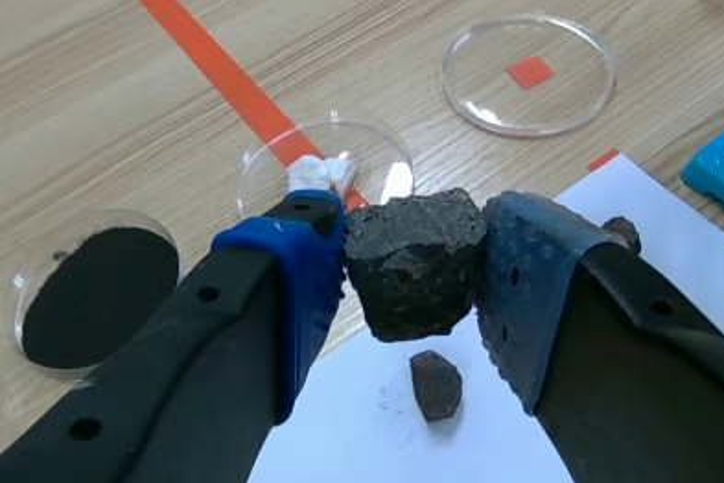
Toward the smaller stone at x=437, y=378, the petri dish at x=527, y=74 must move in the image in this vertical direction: down.
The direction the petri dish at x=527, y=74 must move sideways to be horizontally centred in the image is left.
